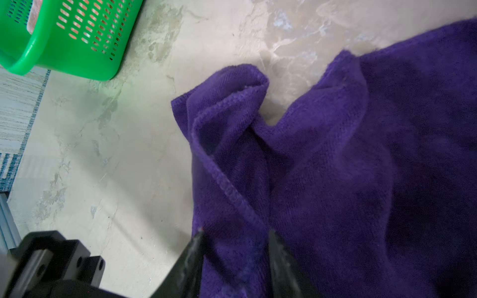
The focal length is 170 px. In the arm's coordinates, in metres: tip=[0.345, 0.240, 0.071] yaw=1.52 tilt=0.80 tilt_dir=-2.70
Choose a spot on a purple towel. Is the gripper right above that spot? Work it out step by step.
Purple towel: at (400, 127)
Where the gripper would land: (233, 242)
Gap right in the picture ≈ 0.096 m
Gap up in the picture ≈ 0.063 m
Picture right, in the arm's axes = (cos(yaw), sin(yaw)) = (cos(1.52), sin(1.52)) = (0.051, 0.999)
Picture up, in the arm's axes = (-sin(yaw), cos(yaw)) = (-0.999, 0.051)
Move = gap right × picture right + gap up × picture up = 0.096 × (0.051, 0.999) + 0.063 × (-0.999, 0.051) = (-0.058, 0.099) m
New position = tip + move = (0.345, 0.240) + (-0.058, 0.099) = (0.287, 0.339) m
Distance to move = √((-0.058)² + 0.099²) = 0.115 m
Lined up (within 0.02 m)? 0.115 ≥ 0.02, so no
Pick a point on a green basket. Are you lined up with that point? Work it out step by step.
Green basket: at (77, 41)
Where the gripper would land: (233, 242)
Gap right in the picture ≈ -0.212 m
Gap up in the picture ≈ 0.196 m
Picture right, in the arm's axes = (cos(yaw), sin(yaw)) = (cos(1.52), sin(1.52)) = (0.051, 0.999)
Picture up, in the arm's axes = (-sin(yaw), cos(yaw)) = (-0.999, 0.051)
Move = gap right × picture right + gap up × picture up = -0.212 × (0.051, 0.999) + 0.196 × (-0.999, 0.051) = (-0.207, -0.202) m
New position = tip + move = (0.345, 0.240) + (-0.207, -0.202) = (0.138, 0.038) m
Distance to move = √((-0.207)² + (-0.202)²) = 0.289 m
Lined up (within 0.02 m)? 0.289 ≥ 0.02, so no
